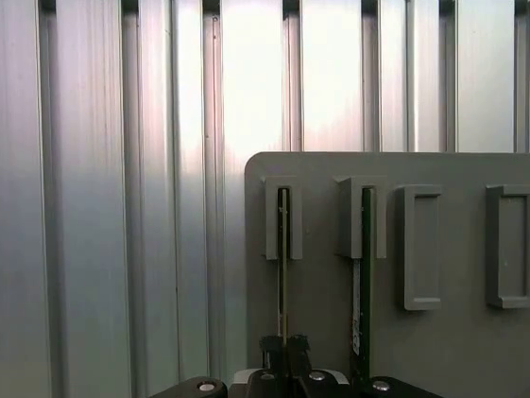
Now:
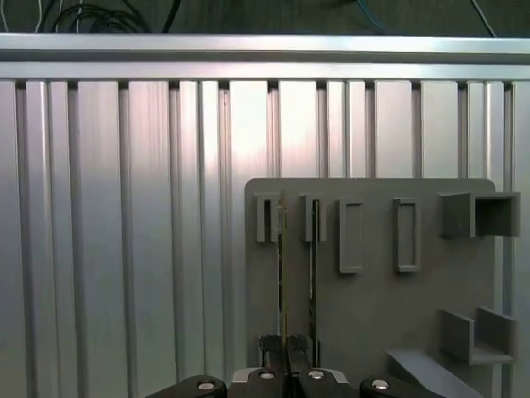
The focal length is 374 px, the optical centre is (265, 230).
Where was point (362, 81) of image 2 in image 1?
[435, 0]
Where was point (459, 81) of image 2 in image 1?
out of view
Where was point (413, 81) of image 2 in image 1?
[517, 0]
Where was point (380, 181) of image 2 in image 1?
[467, 157]
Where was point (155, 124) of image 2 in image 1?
[100, 65]
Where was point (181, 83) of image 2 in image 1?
[142, 1]
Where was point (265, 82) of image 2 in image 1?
[278, 1]
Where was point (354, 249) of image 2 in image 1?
[428, 269]
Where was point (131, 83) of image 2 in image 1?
[60, 1]
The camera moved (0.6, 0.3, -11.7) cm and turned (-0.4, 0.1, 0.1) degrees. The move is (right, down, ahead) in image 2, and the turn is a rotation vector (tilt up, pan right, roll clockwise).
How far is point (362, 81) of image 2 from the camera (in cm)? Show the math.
In image 1: (435, 0)
Lens distortion: small
Corrected for the turn = (435, 0) rotated by (0.4, -0.1, -0.1) degrees = (435, -4)
Shift in y = -4 − 81 = -85 px
Pixels from centre = -4 − 230 = -234 px
Depth = (focal length × move down − pixels from centre × move ahead) ÷ shift = (374 × 0.3 − (-234) × (-11.7)) ÷ (-85) = (112.2 − 2737.8) ÷ (-85) = -2625.6 ÷ (-85) = 30.9 cm
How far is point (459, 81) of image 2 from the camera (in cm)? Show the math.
In image 1: out of view, so can't triangulate
Depth by eye ≈ 31.0 cm
